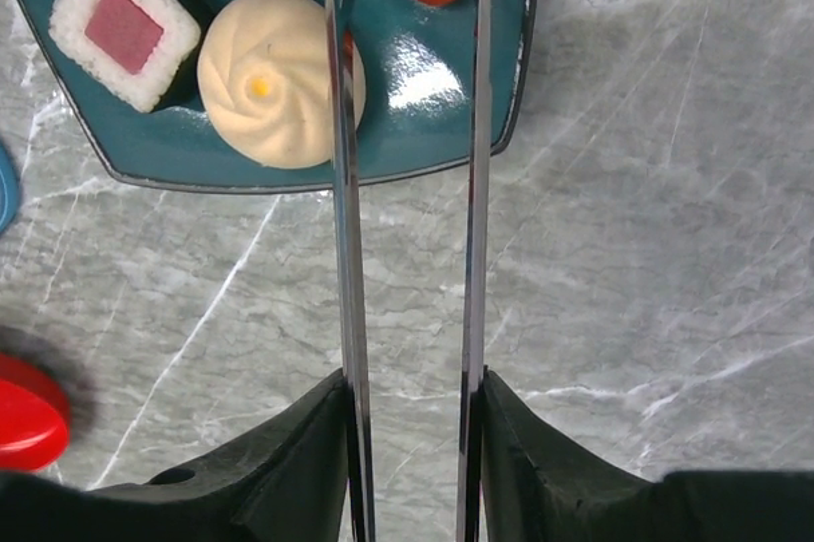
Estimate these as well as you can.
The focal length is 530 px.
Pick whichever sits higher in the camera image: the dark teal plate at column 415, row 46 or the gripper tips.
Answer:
the dark teal plate at column 415, row 46
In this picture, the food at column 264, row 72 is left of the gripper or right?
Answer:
left
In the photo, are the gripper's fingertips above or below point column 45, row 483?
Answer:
above
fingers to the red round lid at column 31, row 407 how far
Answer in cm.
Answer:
29.6
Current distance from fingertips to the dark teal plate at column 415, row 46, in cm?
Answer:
11.9
